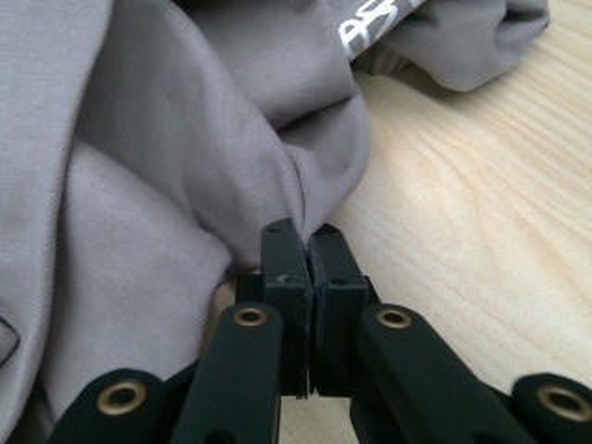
Give me the depth of the spot at <189, 382>.
=> Roughly 6.2 cm
What is the direct line distance between the spot at <437, 245> and the cloth at <97, 167>?
=> Roughly 10.7 cm
Is the distance from the camera to the cloth at <97, 167> greater than the distance to the spot at <272, 98>? Return a boolean.
=> False
Find the depth of the spot at <295, 256>.
=> Roughly 8.5 cm
The spot at <215, 291> is how far from the camera?
=> Roughly 9.2 cm
Is the spot at <43, 86> in excess of 3.6 cm from the lens? Return a boolean.
=> True
